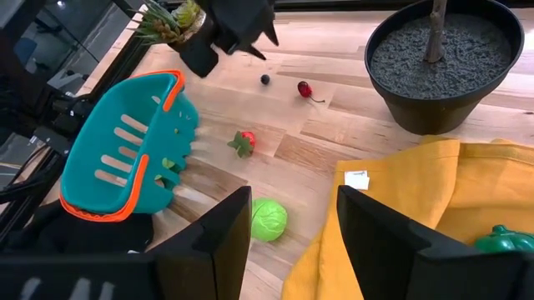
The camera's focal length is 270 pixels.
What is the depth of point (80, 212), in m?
0.36
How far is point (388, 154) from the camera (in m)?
0.32
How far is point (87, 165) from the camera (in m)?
0.42
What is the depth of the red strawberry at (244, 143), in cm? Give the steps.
True size ≈ 3.4 cm
Endpoints: (235, 134), (252, 151)
Apparent size = sqrt((252 - 235)^2 + (151 - 134)^2) = 24 px
Depth = focal length * true size / apparent size = 270 * 3.4 / 24 = 38.2 cm
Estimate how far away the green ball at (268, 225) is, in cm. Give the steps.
True size ≈ 4.7 cm
Endpoints: (268, 241), (270, 198)
Apparent size = sqrt((270 - 268)^2 + (241 - 198)^2) = 43 px
Depth = focal length * true size / apparent size = 270 * 4.7 / 43 = 29.5 cm
